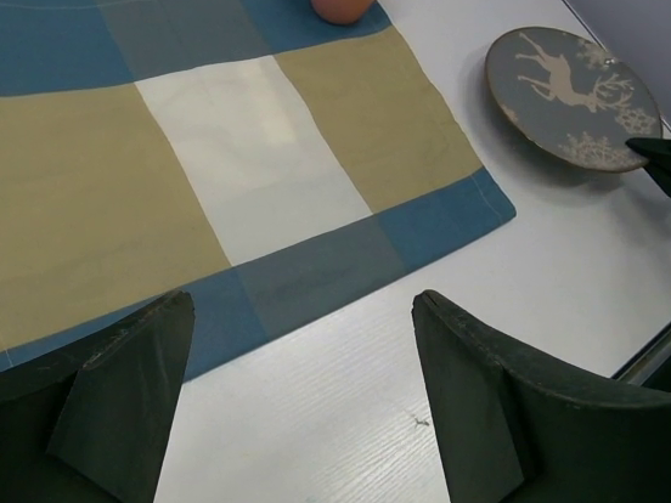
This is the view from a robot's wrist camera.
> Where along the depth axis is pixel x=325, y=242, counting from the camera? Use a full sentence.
The depth of pixel x=325, y=242 is 40.5 cm.
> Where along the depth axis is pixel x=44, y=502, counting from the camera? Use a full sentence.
The depth of pixel x=44, y=502 is 7.2 cm.
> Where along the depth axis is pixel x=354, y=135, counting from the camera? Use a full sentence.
The depth of pixel x=354, y=135 is 45.8 cm.
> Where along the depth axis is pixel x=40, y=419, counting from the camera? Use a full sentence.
The depth of pixel x=40, y=419 is 7.0 cm.
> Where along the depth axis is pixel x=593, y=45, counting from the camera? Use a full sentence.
The depth of pixel x=593, y=45 is 57.6 cm.
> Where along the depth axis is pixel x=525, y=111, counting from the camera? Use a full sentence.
The depth of pixel x=525, y=111 is 51.3 cm.
